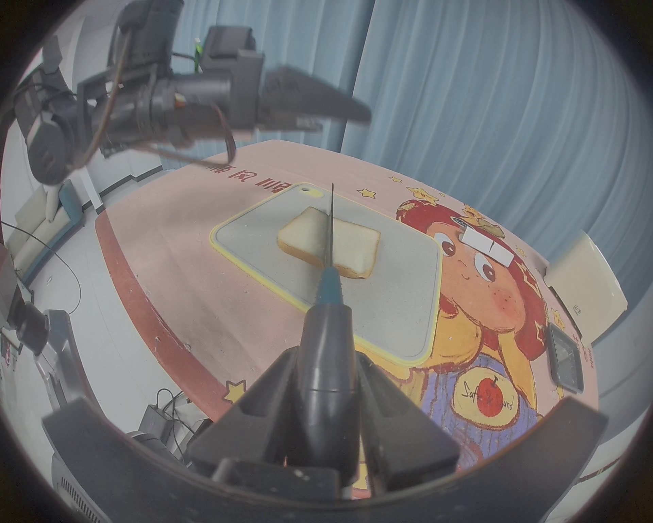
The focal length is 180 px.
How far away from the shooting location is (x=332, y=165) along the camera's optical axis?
0.40 metres

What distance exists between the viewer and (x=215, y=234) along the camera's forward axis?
185 millimetres

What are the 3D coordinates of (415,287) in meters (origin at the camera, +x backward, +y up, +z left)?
(-0.175, -0.028, -0.094)

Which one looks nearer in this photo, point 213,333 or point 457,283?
point 213,333

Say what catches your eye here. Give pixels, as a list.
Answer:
- knife blade (330,224)
- cream toaster (585,287)
- small grey plate (564,357)

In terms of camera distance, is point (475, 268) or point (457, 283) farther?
point (475, 268)

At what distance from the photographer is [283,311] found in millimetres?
140

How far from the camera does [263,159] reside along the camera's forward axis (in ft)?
1.23

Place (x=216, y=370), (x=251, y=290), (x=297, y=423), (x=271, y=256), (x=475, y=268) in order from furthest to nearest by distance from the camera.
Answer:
(x=475, y=268) > (x=271, y=256) > (x=251, y=290) > (x=216, y=370) > (x=297, y=423)

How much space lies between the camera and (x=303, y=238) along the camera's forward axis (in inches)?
7.26

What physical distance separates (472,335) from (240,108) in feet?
0.89

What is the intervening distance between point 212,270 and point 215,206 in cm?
12.3

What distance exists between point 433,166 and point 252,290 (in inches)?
39.75

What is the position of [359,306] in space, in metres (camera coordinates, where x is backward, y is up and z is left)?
(-0.152, -0.040, -0.029)

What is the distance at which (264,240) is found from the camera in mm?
189

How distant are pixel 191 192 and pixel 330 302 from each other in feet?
1.04

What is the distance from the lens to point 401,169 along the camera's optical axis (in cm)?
88.4

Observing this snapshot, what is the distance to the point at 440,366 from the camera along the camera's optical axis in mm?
123
